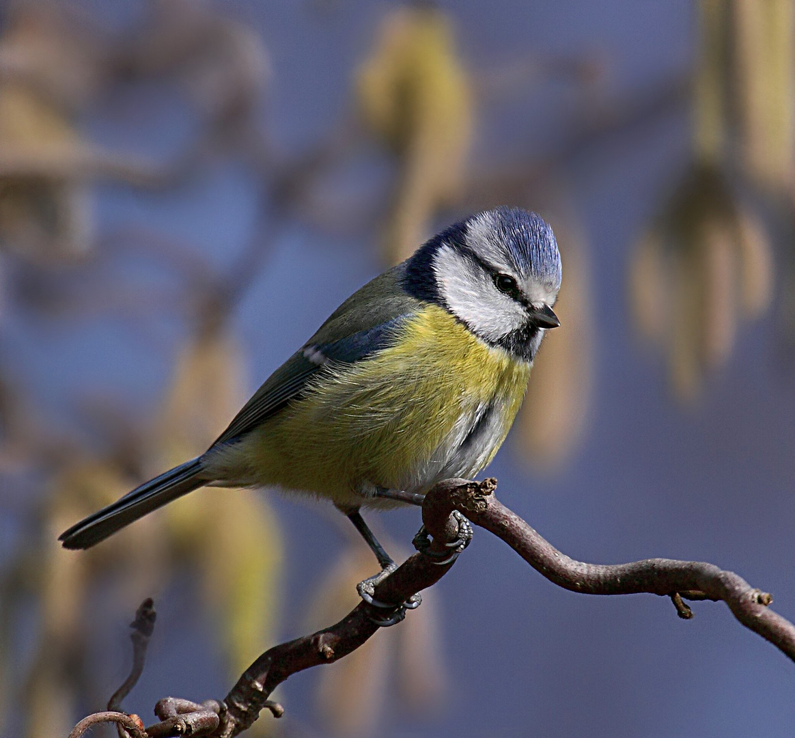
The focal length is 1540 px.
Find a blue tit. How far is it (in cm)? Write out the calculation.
Position in the image: (386, 383)
Endpoints: (64, 545), (557, 267)
Apparent span = √((557 - 64)² + (545 - 267)²) = 566 px
Real span ≈ 10.8 cm
Distance = focal length · real span / apparent span = 1540 · 10.8 / 566 = 29.4 cm
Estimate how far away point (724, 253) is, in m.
0.28
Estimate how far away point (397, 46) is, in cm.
31.9
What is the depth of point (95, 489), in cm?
29.9
